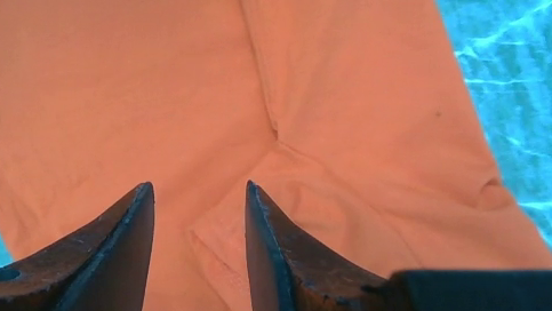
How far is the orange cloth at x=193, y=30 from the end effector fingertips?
165 millimetres.
